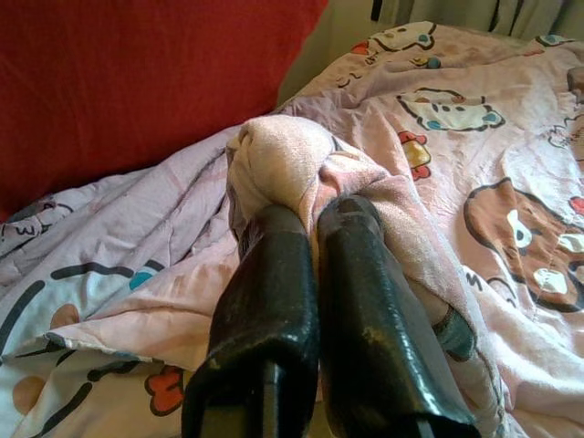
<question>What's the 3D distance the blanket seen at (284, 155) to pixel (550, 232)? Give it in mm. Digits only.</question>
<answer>597</answer>
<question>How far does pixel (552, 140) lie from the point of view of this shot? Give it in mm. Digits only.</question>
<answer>709</answer>
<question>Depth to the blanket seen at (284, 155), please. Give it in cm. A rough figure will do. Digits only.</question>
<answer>9</answer>
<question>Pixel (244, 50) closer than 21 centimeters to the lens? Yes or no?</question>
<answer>no</answer>
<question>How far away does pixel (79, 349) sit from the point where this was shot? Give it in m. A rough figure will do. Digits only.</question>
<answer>0.31</answer>
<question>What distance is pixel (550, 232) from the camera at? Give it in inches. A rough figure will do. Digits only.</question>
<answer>21</answer>
